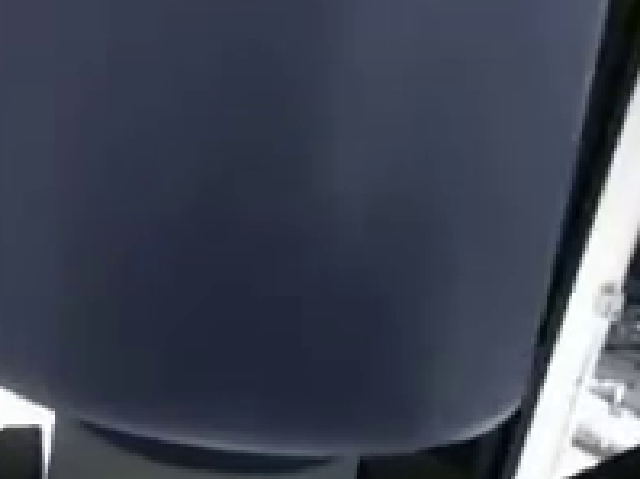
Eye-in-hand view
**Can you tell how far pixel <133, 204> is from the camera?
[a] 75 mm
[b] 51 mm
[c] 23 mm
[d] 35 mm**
a

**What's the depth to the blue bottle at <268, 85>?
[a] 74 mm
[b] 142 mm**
a

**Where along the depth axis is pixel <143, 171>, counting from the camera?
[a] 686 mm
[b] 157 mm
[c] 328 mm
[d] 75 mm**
d

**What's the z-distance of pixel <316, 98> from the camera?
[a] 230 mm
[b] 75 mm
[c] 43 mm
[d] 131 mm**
b

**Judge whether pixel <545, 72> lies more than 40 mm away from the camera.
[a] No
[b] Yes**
b

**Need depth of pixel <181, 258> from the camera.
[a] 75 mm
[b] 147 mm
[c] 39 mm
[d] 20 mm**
a

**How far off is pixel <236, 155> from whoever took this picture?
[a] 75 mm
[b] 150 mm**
a

